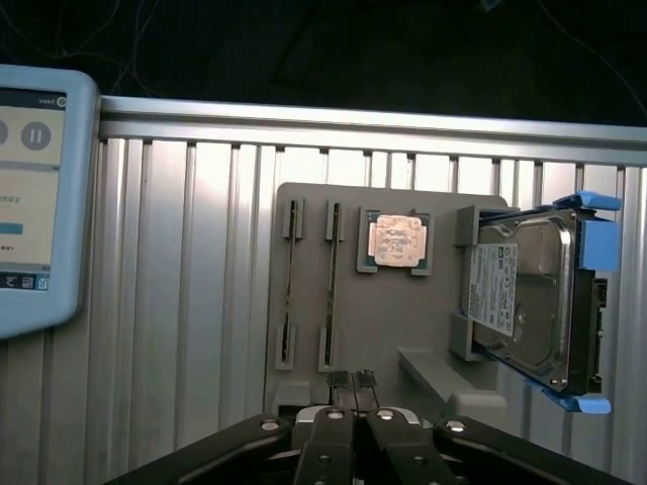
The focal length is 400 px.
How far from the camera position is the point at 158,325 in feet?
1.16

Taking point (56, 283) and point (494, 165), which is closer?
point (56, 283)

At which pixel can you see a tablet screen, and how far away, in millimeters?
(30, 192), 322 millimeters

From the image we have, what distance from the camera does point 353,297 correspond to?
353 millimetres

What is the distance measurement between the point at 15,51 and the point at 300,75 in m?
0.87

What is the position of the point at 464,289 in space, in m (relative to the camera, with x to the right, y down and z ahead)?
(0.123, 0.036, 0.344)

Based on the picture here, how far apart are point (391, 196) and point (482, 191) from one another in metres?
0.09

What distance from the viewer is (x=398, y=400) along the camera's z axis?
35.3 centimetres

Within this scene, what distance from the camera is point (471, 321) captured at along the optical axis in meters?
0.32

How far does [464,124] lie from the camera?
36.4 centimetres

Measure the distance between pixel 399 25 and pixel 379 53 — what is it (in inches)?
4.27

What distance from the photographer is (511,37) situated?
1.22m

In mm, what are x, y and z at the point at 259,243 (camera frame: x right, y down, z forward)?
(-57, -4, 358)

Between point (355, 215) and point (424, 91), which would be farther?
point (424, 91)

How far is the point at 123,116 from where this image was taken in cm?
35.6

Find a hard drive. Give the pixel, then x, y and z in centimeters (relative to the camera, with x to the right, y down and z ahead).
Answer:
[525,293], at (12.6, 2.9, 24.7)

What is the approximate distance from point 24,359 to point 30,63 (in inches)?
48.37

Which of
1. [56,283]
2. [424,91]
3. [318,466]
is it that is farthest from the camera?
[424,91]

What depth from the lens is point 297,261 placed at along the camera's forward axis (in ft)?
1.16
